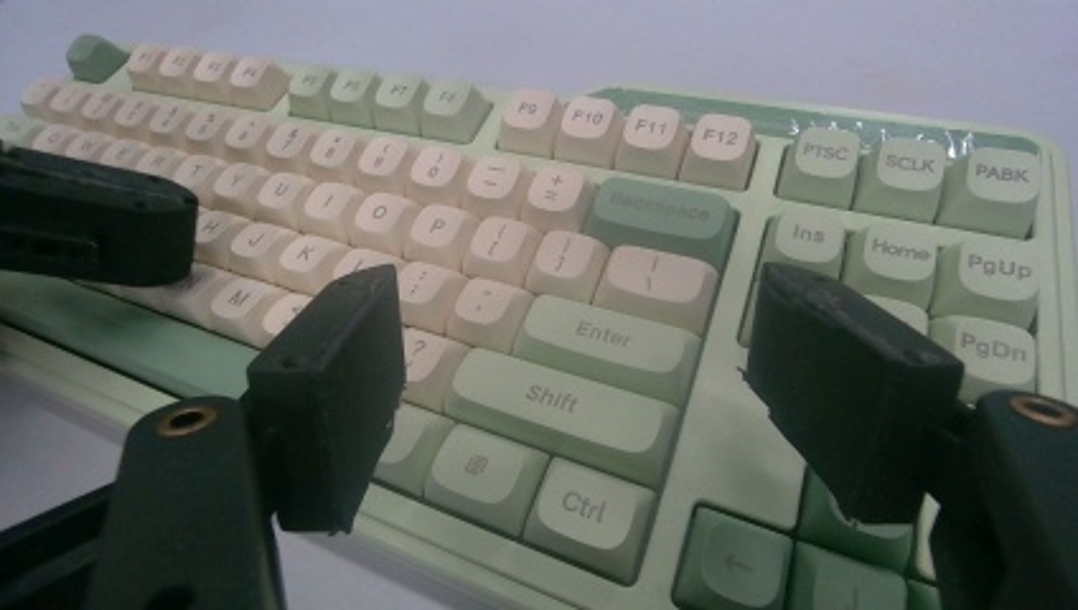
What length does the Shift key have, in cm? Digits only.
=> 4.9
Can you estimate how wide the Shift key actually is, in cm? Digits only.
=> 1.7
depth from camera for the Shift key
[cm] Digits only.
=> 12.0
